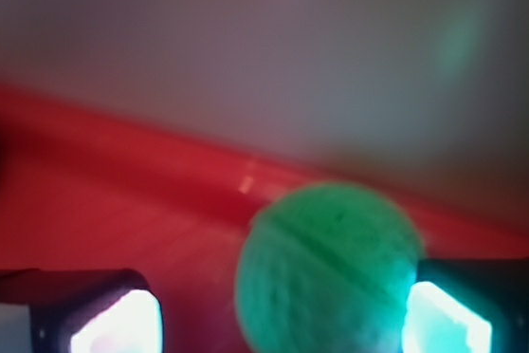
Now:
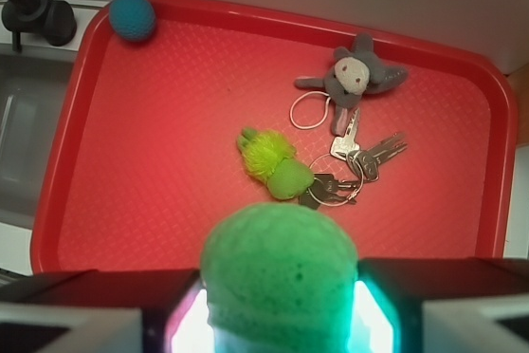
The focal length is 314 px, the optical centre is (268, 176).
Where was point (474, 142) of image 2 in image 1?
out of view
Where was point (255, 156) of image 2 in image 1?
out of view
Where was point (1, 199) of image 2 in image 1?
out of view
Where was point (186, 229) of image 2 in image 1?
out of view
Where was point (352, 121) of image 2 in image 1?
out of view
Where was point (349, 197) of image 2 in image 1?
out of view
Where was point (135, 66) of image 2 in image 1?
out of view
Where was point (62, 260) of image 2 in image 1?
out of view
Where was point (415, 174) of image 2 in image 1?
out of view
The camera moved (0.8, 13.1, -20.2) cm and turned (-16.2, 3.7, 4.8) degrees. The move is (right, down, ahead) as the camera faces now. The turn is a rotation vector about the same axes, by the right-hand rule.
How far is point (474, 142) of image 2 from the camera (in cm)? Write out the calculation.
Match in image 1: out of view, so can't triangulate
Depth by eye ≈ 29.7 cm
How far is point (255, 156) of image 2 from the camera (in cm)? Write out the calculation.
Match in image 1: out of view, so can't triangulate
Depth by eye ≈ 26.3 cm
